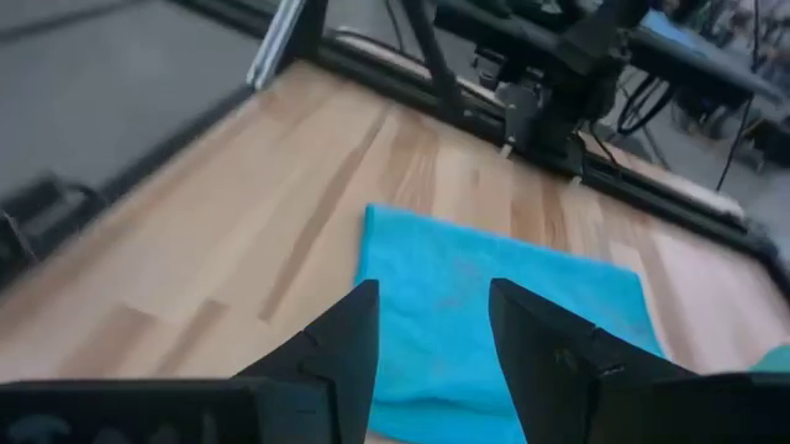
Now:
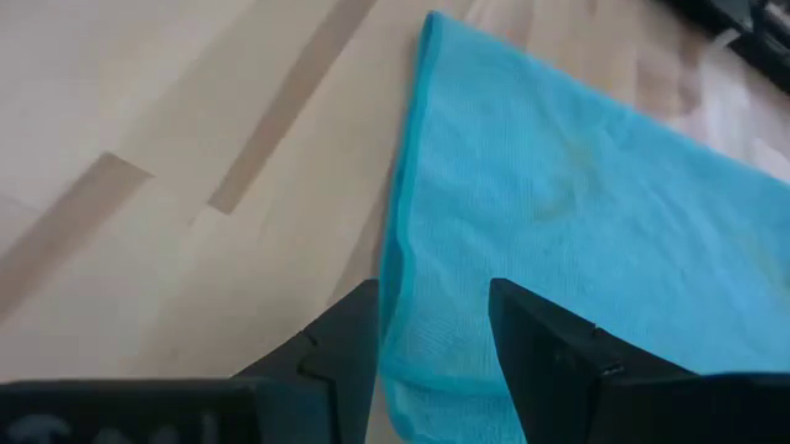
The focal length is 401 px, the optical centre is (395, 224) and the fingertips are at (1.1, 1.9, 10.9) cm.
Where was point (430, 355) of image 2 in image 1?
[382, 385]
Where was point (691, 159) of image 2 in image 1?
[551, 259]
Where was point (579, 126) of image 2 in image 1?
[466, 251]
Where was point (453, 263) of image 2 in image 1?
[391, 336]
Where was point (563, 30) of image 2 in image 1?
[455, 197]
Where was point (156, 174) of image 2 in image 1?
[231, 305]
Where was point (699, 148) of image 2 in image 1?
[556, 252]
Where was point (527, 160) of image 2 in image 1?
[433, 275]
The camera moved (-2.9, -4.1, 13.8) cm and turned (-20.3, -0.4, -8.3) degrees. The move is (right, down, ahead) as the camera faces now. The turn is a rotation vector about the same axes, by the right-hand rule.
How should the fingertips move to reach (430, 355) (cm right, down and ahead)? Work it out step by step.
In image 1: (382, 385)
Lens distortion: small
Corrected for the turn = (382, 385) rotated by (20.3, 0.4, 8.3) degrees = (374, 232)
Parallax in y = 232 - 355 = -123 px
Pixels from centre = 232 - 224 = 8 px
Depth = (focal length × move down - pixels from centre × move ahead) / parallax = (401 × (-4.1) - 8 × 13.8) / (-123) = (-1644.1 - 110.4) / (-123) = -1754.5 / (-123) = 14.3 cm
Right of the camera = (x - centre x) × depth / focal length = (430 - 395) × 14.3 / 401 = 1.2 cm
Down from the camera = (y - centre y) × depth / focal length = (355 - 224) × 14.3 / 401 = 4.7 cm
From the fingertips = (right, down, depth) - fingertips = (1.2, 4.7, 14.3) - (1.1, 1.9, 10.9) = (0.1, 2.8, 3.4) cm
Would closing now pinch that exact spot? no
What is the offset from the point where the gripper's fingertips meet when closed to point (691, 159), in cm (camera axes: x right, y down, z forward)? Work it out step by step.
In image 1: (551, 259)
Lens distortion: small
Corrected for the turn = (551, 259) rotated by (20.3, 0.4, 8.3) degrees = (561, 138)
Parallax in x = 561 - 691 = -130 px
Pixels from centre = 561 - 395 = 166 px
Depth = (focal length × move right - pixels from centre × move ahead) / parallax = (401 × (-2.9) - 166 × 13.8) / (-130) = (-1162.9 - 2290.8) / (-130) = -3453.7 / (-130) = 26.6 cm
Right of the camera ≈ 19.9 cm
Down from the camera ≈ -4.3 cm
From the fingertips = (right, down, depth) - fingertips = (19.9, -4.3, 26.6) - (1.1, 1.9, 10.9) = (18.8, -6.2, 15.7) cm
Would closing now pinch that exact spot? no
